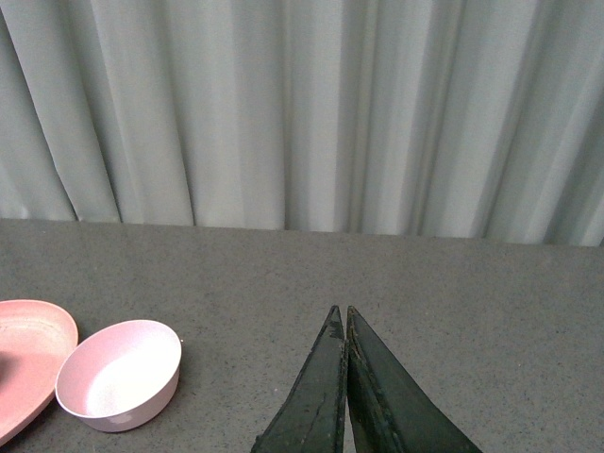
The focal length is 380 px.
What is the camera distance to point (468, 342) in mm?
480

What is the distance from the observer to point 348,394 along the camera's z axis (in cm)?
8.5

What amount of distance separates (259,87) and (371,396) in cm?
58.0

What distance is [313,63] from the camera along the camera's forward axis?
0.571m

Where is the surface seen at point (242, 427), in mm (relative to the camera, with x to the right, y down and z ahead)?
(-61, 198, 377)

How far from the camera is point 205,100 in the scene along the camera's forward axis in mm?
609

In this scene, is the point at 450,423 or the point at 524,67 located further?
the point at 524,67

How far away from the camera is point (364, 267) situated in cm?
62.0

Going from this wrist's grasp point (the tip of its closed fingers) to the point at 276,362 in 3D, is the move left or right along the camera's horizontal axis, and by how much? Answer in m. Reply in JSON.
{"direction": "left", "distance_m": 0.039}

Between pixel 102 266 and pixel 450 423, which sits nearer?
pixel 450 423

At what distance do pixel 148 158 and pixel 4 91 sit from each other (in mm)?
236

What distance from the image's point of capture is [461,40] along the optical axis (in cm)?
57.5

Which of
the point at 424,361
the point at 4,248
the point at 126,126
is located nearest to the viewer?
the point at 424,361

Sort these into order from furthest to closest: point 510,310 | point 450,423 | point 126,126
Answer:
1. point 126,126
2. point 510,310
3. point 450,423

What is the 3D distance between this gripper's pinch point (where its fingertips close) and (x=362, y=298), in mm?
465

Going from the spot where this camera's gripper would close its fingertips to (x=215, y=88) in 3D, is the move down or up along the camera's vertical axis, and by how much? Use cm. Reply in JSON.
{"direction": "up", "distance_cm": 24.9}

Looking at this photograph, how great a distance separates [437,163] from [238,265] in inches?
15.79

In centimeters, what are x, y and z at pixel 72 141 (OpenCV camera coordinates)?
(-38.7, -15.1, 62.6)

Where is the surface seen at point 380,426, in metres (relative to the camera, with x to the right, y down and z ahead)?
(0.014, 0.034, 0.065)

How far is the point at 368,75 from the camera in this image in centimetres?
60.6

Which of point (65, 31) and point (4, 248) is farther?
point (4, 248)

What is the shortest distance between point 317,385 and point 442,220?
0.709 m

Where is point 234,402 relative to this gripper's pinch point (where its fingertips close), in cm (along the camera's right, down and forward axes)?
(-8.1, 16.1, 30.1)

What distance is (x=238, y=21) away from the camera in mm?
530

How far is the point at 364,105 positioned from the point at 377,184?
0.475 ft

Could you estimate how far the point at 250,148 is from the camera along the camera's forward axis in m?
0.636

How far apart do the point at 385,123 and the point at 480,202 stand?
230mm
